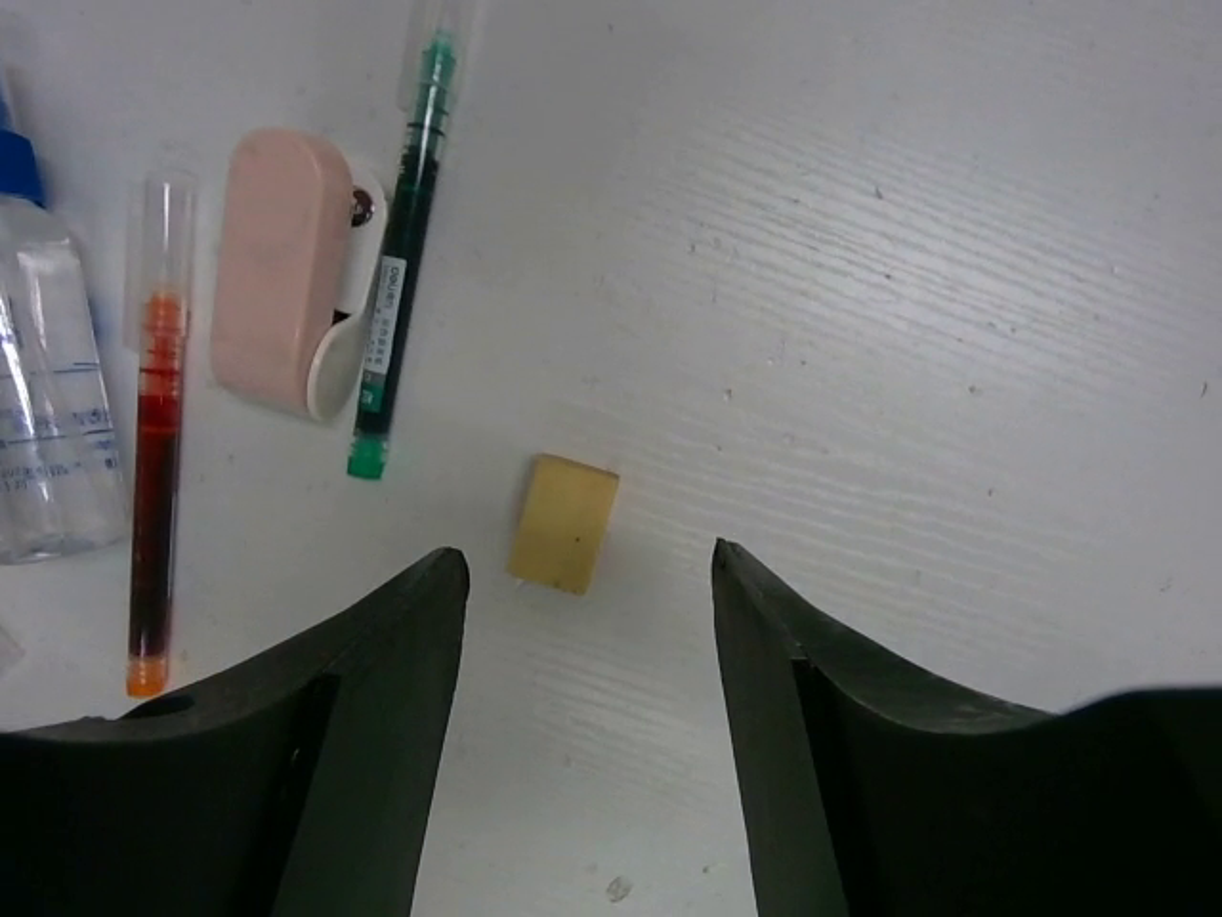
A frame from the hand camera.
Judging by the image, how wide do you think the tiny tan cube is, in centimeters? -> 2.1 centimeters.
Guess the length of the tiny tan cube. Give it in centimeters. -> 3.3 centimeters.
How far is the green pen from me, looking through this camera, in centimeters? -> 19.2 centimeters.
